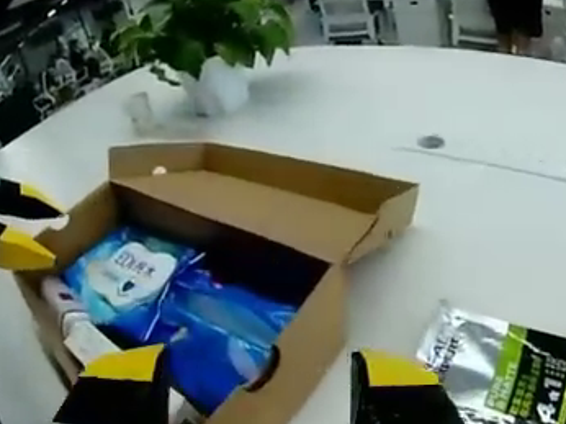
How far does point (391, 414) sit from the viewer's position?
0.07 meters

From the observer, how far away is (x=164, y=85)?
3.608ft

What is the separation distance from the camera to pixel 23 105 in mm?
2068

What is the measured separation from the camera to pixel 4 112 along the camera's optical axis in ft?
6.10

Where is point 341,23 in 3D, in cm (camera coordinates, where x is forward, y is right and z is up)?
(288.0, 57.6, 175.5)

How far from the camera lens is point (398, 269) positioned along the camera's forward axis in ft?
0.98

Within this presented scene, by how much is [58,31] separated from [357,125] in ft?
20.44

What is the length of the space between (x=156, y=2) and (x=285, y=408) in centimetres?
64.5

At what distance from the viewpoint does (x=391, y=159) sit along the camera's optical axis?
0.44 metres

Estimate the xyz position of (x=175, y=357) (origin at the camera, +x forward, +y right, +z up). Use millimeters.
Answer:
(213, -71, -101)

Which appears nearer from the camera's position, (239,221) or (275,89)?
(239,221)

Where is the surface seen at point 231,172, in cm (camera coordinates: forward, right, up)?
(44.3, -6.7, 5.1)

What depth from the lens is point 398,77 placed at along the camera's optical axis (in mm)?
693

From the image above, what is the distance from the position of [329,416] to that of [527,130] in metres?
0.49

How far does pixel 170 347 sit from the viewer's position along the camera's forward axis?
8.66 inches

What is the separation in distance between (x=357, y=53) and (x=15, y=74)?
592.5 centimetres

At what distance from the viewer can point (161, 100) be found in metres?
0.94

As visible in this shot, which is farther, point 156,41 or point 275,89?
point 275,89

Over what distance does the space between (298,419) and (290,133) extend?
1.475ft

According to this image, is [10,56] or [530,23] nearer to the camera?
[530,23]

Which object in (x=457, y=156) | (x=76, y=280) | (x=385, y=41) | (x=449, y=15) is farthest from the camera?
(x=385, y=41)

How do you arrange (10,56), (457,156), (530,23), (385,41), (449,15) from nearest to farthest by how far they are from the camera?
(457,156), (530,23), (449,15), (385,41), (10,56)

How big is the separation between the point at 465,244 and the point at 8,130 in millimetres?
2739
